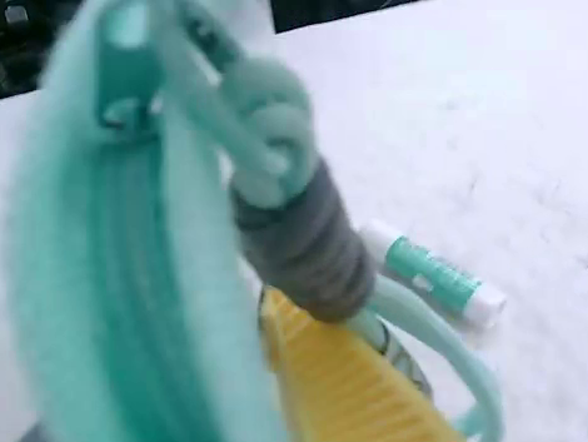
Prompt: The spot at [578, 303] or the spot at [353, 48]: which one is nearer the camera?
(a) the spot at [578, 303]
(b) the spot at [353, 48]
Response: a

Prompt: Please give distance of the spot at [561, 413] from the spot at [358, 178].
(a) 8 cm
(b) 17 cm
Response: b

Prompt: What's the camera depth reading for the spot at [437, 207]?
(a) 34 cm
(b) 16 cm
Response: a

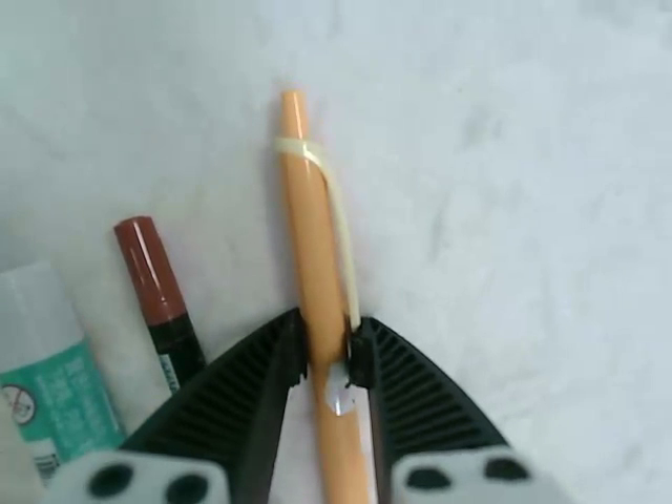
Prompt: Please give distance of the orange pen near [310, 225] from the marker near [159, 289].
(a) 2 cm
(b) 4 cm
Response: b

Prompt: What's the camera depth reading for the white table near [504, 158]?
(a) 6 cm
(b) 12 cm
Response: b

